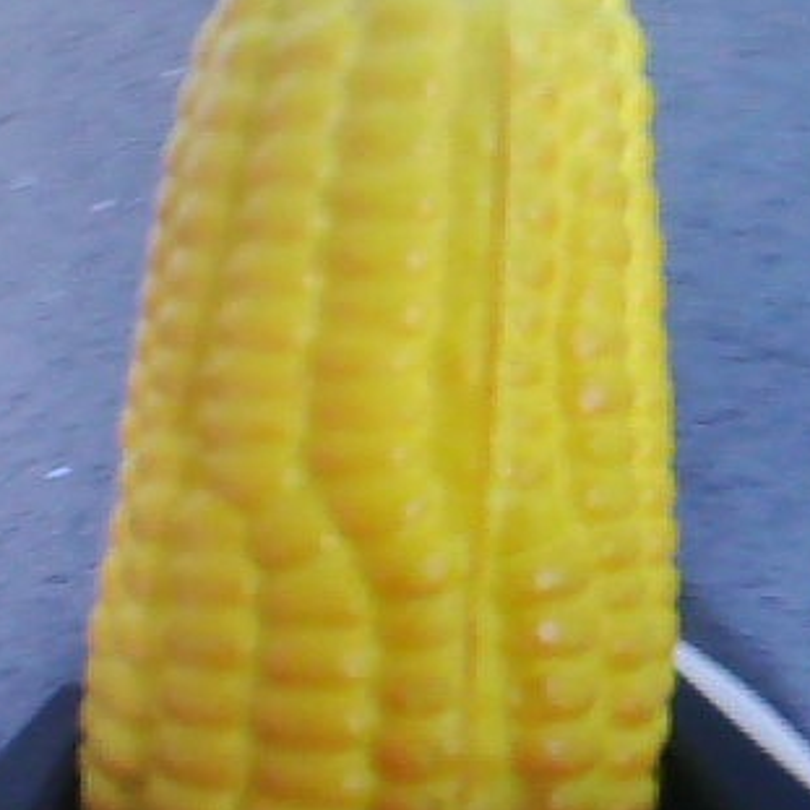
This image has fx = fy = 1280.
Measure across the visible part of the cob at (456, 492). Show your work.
Actual size ≈ 4.3 cm
Edge pixels: (121, 482), (676, 500)
Size in pixels = √((676 − 121)² + (500 − 482)²) = 555 px
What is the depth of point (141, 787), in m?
0.089
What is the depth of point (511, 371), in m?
0.088
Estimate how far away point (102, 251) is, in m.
0.341
